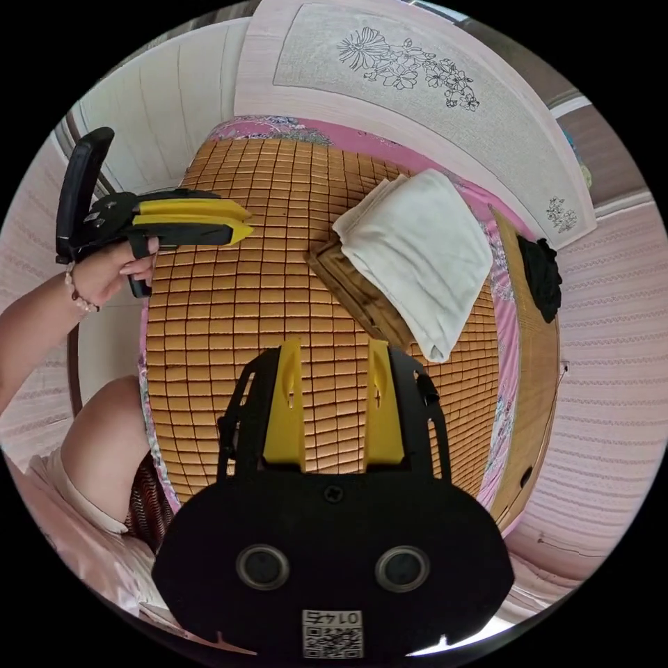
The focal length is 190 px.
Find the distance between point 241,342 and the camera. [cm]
23.7

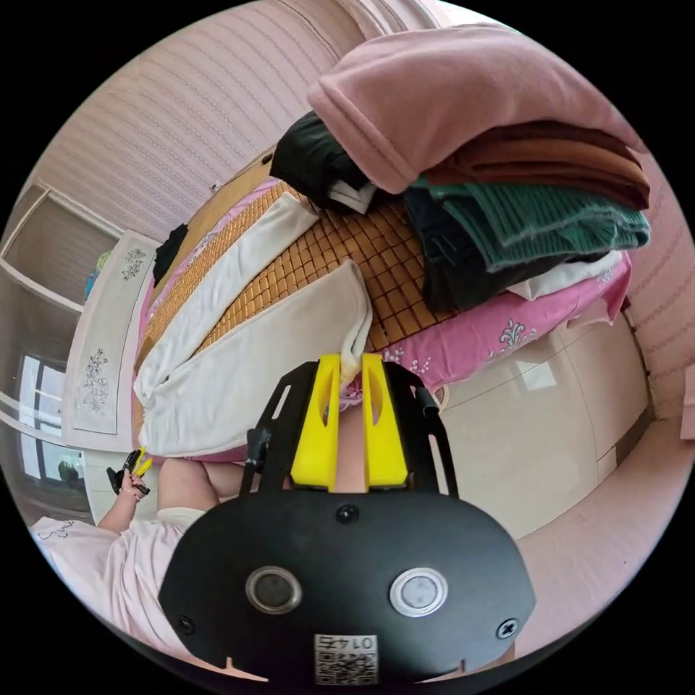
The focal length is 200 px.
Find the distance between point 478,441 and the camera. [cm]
54.2

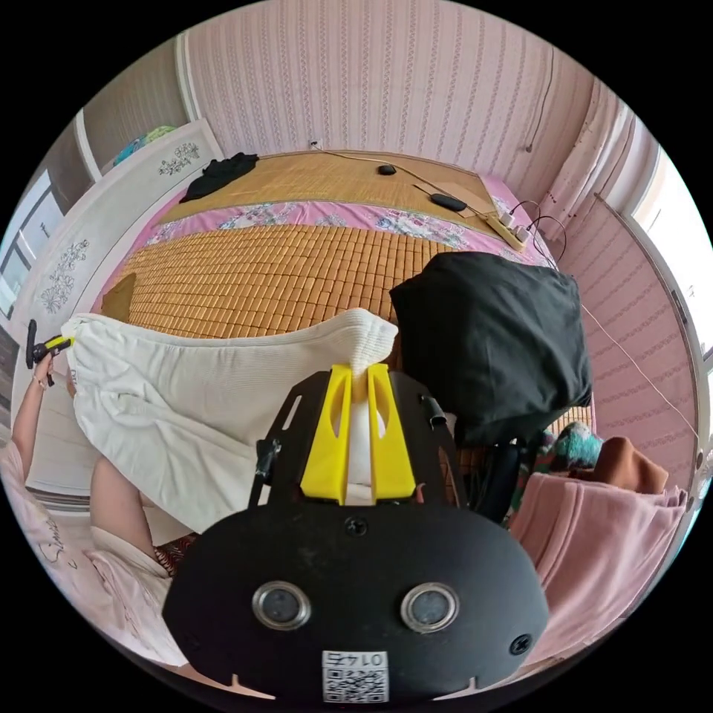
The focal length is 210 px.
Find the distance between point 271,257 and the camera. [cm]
43.8

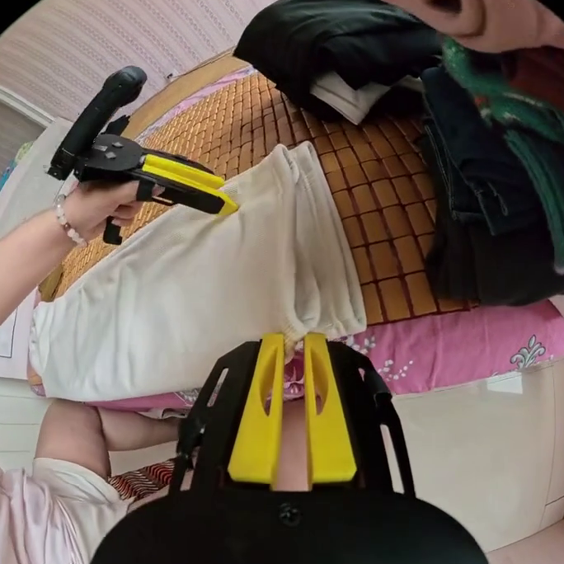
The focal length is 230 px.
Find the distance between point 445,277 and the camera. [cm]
13.8

